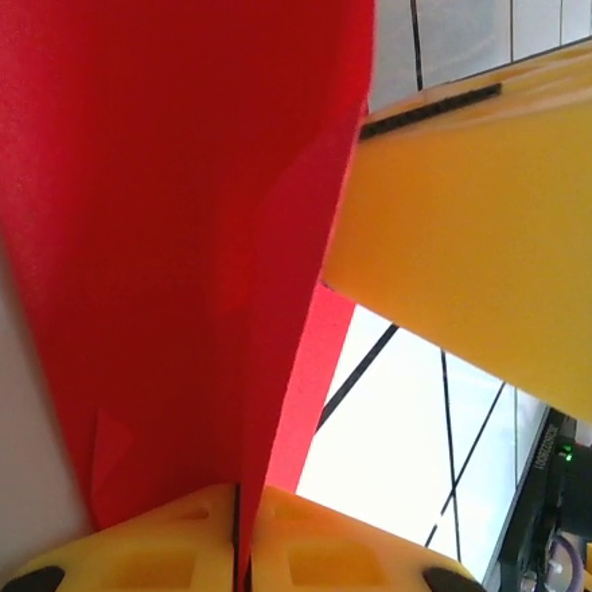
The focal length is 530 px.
Measured at the fingertips, my distance to the red paper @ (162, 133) is 6cm.
